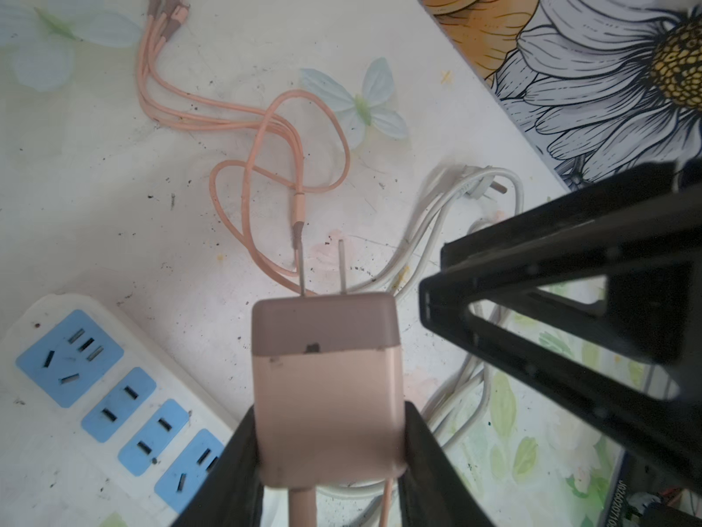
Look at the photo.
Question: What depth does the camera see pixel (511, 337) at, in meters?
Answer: 0.087 meters

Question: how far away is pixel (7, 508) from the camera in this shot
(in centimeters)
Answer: 14.6 centimeters

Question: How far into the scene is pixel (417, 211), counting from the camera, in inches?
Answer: 11.3 inches

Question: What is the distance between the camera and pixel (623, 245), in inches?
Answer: 2.6 inches

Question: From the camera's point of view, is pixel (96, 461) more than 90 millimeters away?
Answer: yes

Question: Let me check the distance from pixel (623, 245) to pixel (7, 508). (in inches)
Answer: 11.0 inches

